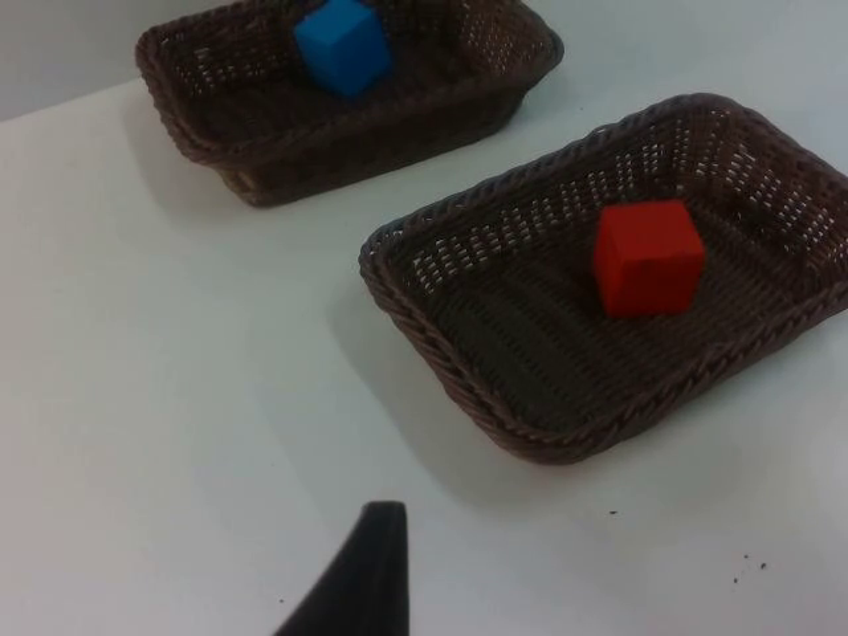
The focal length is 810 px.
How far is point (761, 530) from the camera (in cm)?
42.6
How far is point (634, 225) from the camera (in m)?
0.486
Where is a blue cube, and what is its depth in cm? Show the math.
Position in the image: (342, 45)
Edges: (306, 65), (382, 27)
Span in the image = √((382 − 306)² + (65 − 27)²) = 85 px
True span ≈ 6.7 cm
Depth = focal length × true span ÷ span in the image = 810 × 6.7 ÷ 85 = 63.8 cm
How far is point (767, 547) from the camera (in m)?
0.420
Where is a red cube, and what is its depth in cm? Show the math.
Position in the image: (645, 259)
Edges: (644, 201), (654, 314)
Span in the image = √((654 − 644)² + (314 − 201)²) = 113 px
True span ≈ 6.9 cm
Depth = focal length × true span ÷ span in the image = 810 × 6.9 ÷ 113 = 49.5 cm
